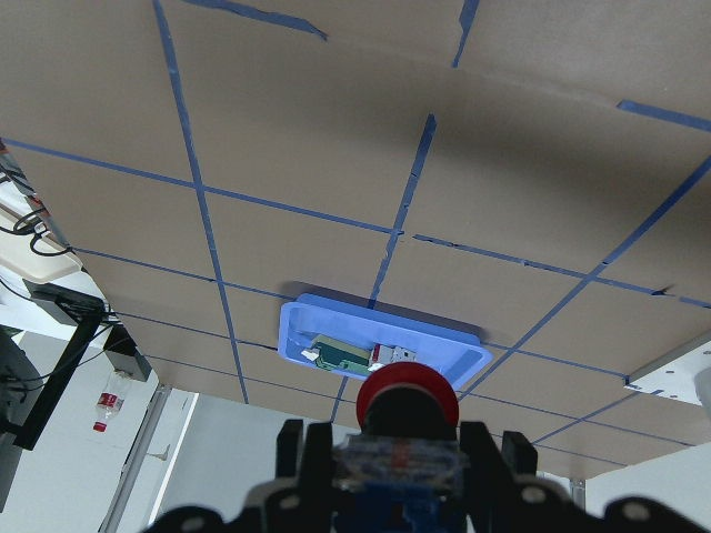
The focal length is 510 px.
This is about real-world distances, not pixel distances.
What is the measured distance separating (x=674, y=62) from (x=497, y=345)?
53.1 centimetres

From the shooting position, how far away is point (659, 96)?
0.398 metres

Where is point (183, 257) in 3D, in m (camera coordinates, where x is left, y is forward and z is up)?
(0.264, 0.762, 0.009)

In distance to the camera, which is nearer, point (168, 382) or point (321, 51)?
point (321, 51)

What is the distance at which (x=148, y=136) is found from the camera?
54.7cm

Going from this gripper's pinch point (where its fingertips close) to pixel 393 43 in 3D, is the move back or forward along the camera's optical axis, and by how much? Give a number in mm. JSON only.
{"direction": "forward", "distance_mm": 243}

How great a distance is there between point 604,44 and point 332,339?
661 millimetres

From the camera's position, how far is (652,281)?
0.603m

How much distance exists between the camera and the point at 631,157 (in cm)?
45.4

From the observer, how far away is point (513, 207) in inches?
21.11

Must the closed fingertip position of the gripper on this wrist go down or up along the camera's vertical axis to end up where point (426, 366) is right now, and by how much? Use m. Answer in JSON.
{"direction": "up", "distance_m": 0.021}

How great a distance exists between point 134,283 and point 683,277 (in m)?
0.807

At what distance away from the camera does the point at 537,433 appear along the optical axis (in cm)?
116.6

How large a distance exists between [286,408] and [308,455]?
1306mm

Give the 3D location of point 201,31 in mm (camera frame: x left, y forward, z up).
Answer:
(132, 424, 192)

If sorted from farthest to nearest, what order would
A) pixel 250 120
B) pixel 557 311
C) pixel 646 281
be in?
pixel 557 311 > pixel 646 281 > pixel 250 120

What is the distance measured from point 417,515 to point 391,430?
1.21 inches

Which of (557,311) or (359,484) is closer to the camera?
(359,484)

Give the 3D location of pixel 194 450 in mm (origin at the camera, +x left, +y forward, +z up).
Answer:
(686, 2111, -771)

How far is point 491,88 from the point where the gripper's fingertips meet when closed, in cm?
34.4

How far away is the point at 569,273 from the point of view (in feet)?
2.035

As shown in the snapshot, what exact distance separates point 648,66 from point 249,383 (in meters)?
1.089

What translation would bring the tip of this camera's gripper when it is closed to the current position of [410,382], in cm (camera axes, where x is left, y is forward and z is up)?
(-0.6, 2.2, 1.8)

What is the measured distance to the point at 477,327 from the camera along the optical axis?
78.2 cm

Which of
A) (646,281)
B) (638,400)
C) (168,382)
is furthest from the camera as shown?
(168,382)

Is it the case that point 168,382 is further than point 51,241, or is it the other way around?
point 168,382

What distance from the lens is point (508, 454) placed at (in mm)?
137
